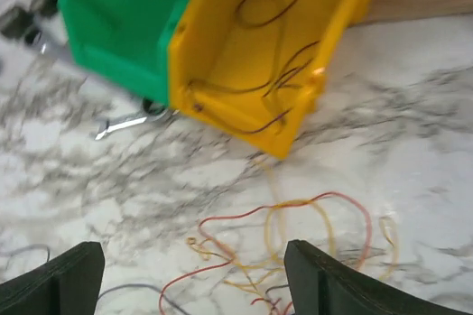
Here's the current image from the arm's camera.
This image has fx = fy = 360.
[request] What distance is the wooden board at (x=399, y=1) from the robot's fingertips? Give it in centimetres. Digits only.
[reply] 31.4
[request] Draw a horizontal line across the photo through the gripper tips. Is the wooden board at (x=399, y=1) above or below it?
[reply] above
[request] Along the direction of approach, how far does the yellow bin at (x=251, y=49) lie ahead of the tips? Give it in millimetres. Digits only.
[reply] 252
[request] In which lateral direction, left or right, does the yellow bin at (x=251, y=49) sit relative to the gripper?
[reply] right
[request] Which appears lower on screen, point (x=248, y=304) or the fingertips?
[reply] point (x=248, y=304)
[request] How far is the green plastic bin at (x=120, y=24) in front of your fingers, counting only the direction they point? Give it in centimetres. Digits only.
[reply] 31.0
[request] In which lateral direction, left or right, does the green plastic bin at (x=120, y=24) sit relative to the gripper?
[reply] left
